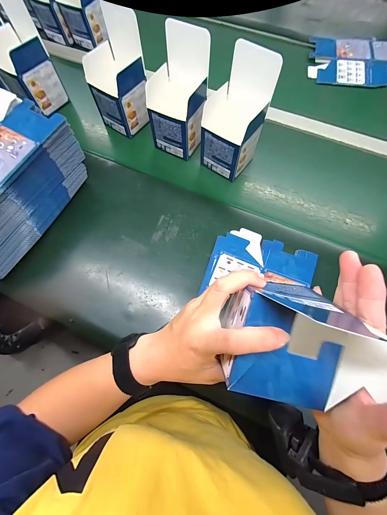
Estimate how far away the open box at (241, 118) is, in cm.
40.5
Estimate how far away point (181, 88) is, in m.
0.38
